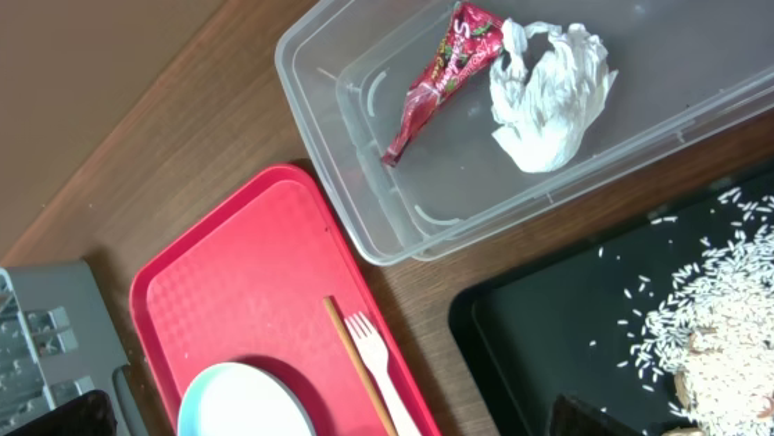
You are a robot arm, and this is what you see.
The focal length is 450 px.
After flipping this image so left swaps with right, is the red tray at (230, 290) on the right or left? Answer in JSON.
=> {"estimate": "right"}
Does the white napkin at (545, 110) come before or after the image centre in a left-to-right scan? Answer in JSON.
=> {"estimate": "after"}
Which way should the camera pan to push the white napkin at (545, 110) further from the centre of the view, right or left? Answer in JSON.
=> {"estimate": "left"}
